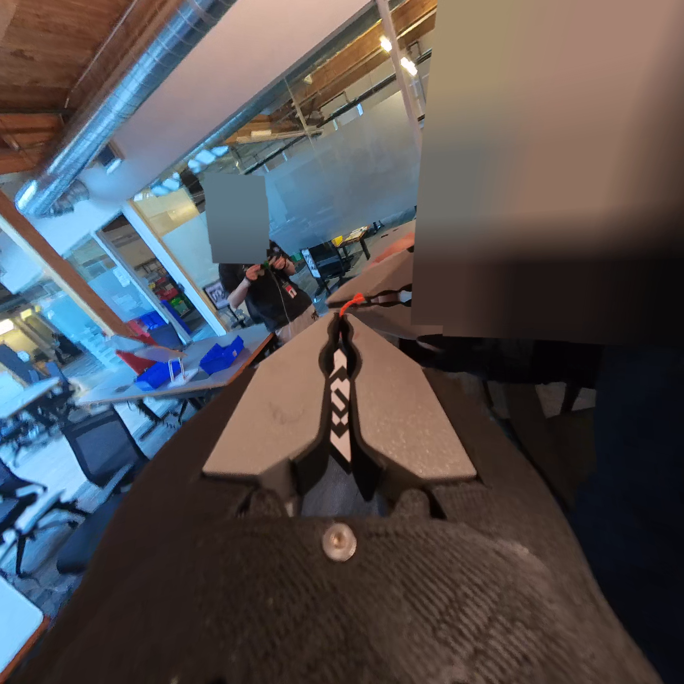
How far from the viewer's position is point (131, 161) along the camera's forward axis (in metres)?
3.563

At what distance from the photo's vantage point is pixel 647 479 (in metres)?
0.230

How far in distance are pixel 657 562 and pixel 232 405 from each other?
34.8cm

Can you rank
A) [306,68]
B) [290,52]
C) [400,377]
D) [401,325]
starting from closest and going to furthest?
[400,377] → [401,325] → [290,52] → [306,68]

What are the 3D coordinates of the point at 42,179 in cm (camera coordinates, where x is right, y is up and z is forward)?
(-307.4, 166.6, 294.7)

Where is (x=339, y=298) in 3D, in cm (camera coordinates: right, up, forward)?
(-0.2, 2.5, 16.1)

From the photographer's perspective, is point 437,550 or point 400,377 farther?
point 400,377

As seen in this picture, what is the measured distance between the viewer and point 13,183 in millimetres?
3540

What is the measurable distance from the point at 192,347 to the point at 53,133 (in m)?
3.135

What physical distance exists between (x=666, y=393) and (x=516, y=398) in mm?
548

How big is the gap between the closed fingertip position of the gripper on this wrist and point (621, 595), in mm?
359

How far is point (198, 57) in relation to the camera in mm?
2678

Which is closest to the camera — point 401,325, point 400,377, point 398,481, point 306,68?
point 398,481

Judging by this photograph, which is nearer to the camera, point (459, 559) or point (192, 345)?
point (459, 559)

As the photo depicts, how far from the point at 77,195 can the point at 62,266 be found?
4.578ft

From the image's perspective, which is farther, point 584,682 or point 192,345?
point 192,345

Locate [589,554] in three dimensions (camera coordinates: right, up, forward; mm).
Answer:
(255, -218, 295)

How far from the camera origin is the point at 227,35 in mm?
2513

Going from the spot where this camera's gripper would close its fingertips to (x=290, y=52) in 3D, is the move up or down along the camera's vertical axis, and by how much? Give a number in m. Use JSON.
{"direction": "up", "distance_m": 2.467}

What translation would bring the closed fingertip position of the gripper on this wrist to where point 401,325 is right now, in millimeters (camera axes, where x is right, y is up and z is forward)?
(37, -5, 24)

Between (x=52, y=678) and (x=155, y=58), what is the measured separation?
10.033 feet

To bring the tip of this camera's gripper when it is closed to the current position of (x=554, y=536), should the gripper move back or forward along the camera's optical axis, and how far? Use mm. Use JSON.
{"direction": "back", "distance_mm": 98}

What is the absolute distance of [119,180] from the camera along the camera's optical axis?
3775 millimetres

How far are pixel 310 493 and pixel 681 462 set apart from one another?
73.70 inches

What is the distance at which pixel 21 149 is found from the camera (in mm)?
2978

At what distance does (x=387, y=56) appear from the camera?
9.270 feet

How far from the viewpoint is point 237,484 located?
0.063m
